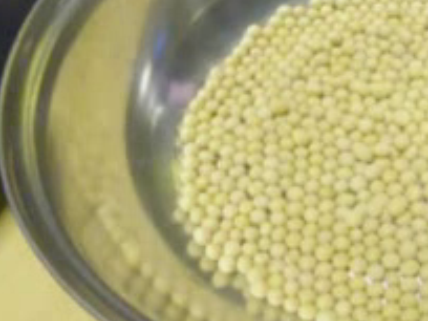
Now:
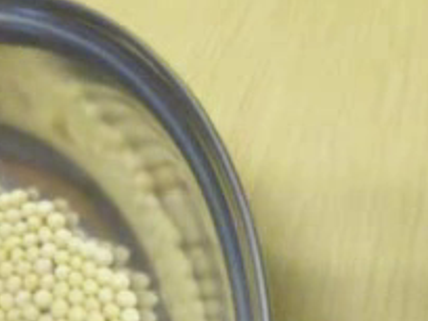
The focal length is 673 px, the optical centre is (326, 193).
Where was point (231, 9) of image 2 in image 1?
out of view
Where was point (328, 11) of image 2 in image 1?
out of view
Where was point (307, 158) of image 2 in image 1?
out of view
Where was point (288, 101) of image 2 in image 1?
out of view
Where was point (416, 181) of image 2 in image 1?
out of view
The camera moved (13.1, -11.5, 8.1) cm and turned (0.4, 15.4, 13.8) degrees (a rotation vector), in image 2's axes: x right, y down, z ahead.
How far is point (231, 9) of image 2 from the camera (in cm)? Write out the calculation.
Match in image 1: out of view, so can't triangulate
Estimated depth ≈ 30.3 cm
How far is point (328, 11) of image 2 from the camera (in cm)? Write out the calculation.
Match in image 1: out of view, so can't triangulate
Estimated depth ≈ 29.8 cm
